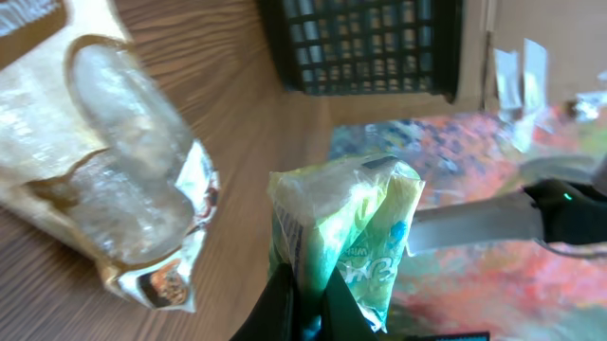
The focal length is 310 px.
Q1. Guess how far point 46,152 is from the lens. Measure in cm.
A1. 13.5 cm.

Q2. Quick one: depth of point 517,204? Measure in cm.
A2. 40.5 cm.

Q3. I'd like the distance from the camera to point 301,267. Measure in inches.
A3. 3.1 in.

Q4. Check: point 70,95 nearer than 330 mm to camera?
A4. Yes.

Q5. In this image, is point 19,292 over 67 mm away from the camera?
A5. Yes.

